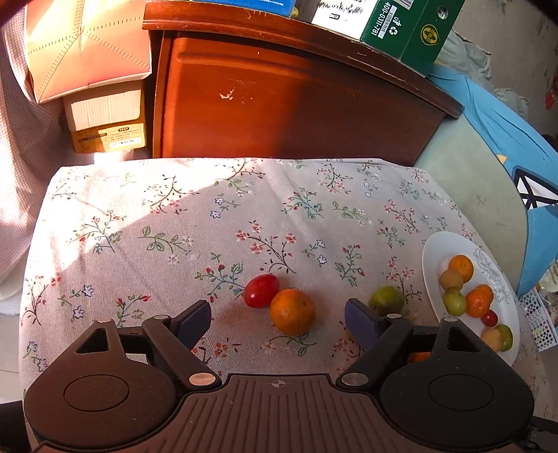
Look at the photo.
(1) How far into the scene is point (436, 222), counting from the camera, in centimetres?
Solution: 33.5 cm
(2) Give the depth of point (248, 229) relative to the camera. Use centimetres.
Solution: 22.9 cm
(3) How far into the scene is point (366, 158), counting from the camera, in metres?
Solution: 0.385 m
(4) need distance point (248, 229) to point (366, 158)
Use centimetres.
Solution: 25.7 cm
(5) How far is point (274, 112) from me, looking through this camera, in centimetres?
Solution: 27.2 cm
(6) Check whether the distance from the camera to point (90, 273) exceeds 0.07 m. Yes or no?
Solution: yes
